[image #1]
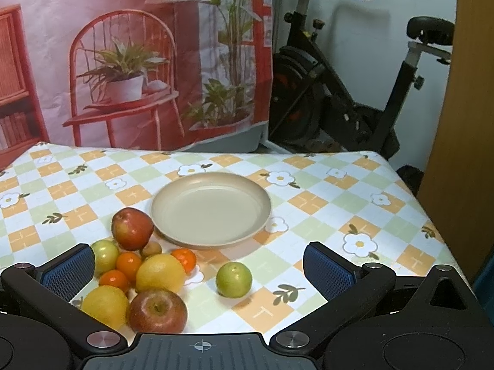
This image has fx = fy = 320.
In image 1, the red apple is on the left.
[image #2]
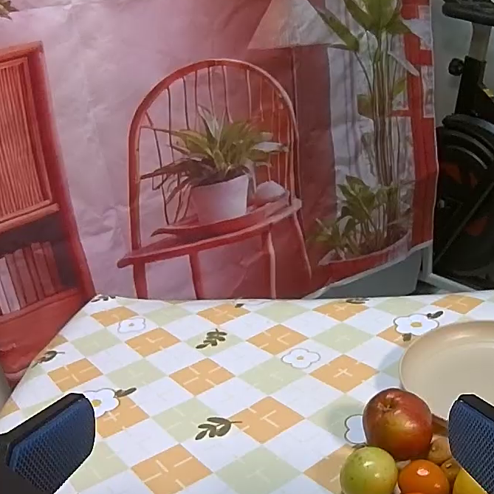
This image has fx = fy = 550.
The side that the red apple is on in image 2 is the right.
